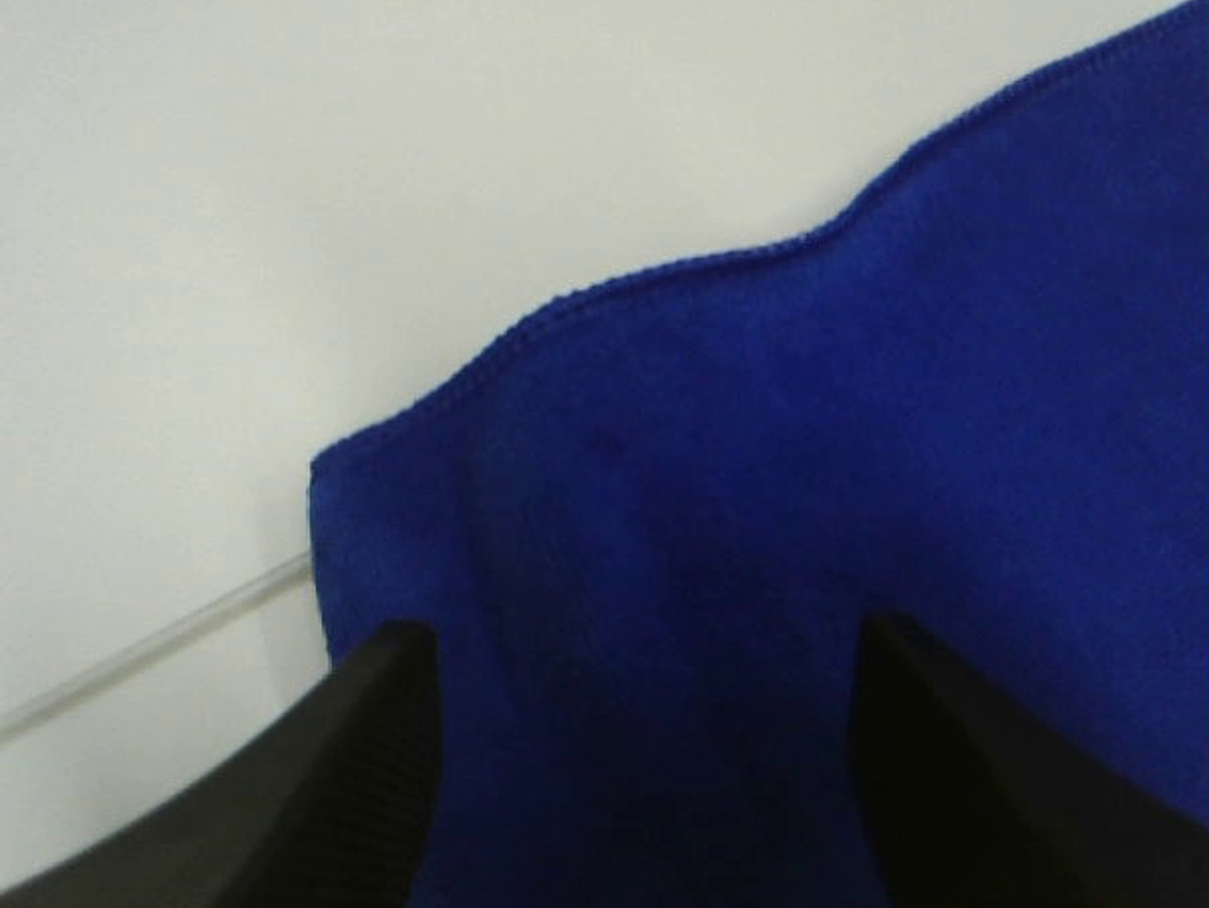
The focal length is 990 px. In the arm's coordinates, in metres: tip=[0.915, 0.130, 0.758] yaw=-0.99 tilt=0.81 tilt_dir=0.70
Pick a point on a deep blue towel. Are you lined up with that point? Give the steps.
Deep blue towel: pixel (986, 407)
Spot straight below the gripper: (657, 725)
Gap right in the picture ≈ 0.054 m
Gap up in the picture ≈ 0.049 m
Picture right, in the arm's axes = (cos(yaw), sin(yaw)) = (cos(-0.99), sin(-0.99)) = (0.549, -0.836)
Picture up, in the arm's axes = (-sin(yaw), cos(yaw)) = (0.836, 0.549)
Move = gap right × picture right + gap up × picture up = 0.054 × (0.549, -0.836) + 0.049 × (0.836, 0.549) = (0.071, -0.018) m
Target = tip + move = (0.915, 0.130) + (0.071, -0.018) = (0.986, 0.112) m
Distance to move = √(0.071² + (-0.018)²) = 0.073 m
Lined up (within 0.02 m)? 0.073 ≥ 0.02, so no
